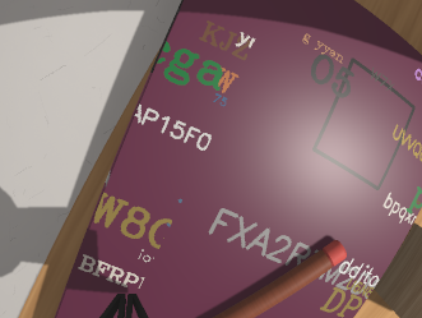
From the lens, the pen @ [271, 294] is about 137 mm away.
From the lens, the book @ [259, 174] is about 135 mm away.
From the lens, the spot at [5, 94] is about 131 mm away.
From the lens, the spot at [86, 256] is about 130 mm away.
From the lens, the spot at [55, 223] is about 145 mm away.
